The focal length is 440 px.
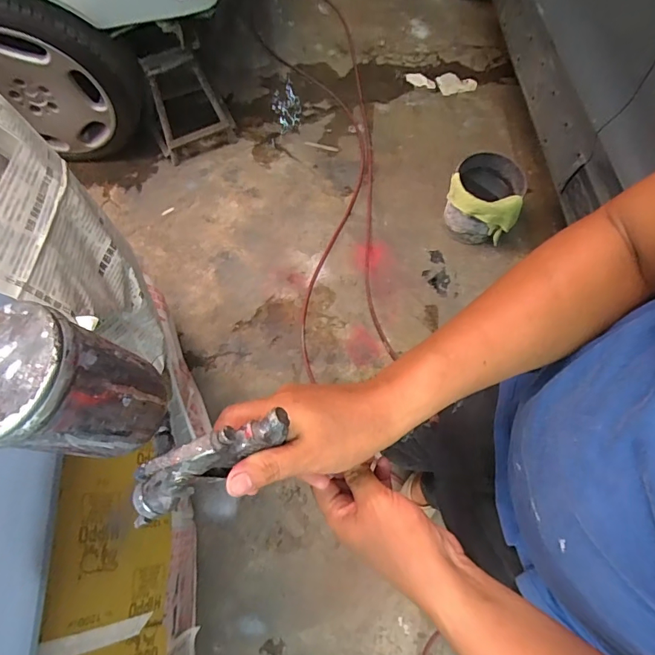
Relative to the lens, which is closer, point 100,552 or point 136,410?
point 136,410

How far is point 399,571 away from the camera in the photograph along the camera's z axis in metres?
0.317

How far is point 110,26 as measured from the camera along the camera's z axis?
1414 millimetres

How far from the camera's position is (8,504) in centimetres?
35.3

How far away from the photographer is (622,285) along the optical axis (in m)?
0.336

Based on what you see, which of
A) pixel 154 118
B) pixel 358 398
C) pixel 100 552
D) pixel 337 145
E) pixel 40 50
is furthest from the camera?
pixel 337 145

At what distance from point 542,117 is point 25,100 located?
1.716 metres

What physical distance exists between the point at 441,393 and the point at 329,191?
5.147 feet

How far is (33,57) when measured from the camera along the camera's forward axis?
1.411 metres

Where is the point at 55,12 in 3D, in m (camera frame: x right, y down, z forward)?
(-0.809, -0.939, 1.323)

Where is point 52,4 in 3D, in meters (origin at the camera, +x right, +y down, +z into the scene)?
(-0.809, -0.949, 1.305)

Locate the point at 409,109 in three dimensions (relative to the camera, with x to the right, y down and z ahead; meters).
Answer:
(0.362, -0.962, 1.961)

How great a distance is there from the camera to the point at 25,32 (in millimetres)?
1333

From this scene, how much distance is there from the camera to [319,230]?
169.3 centimetres

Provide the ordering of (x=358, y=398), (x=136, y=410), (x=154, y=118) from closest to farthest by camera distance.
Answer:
(x=136, y=410)
(x=358, y=398)
(x=154, y=118)

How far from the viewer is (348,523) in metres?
0.348

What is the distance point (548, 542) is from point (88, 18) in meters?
1.775

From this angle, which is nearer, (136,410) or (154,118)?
(136,410)

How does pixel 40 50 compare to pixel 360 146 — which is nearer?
pixel 40 50

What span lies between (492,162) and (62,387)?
1591 mm

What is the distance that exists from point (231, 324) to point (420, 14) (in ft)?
6.224

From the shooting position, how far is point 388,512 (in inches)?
12.93

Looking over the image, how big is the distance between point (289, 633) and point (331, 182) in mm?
1544
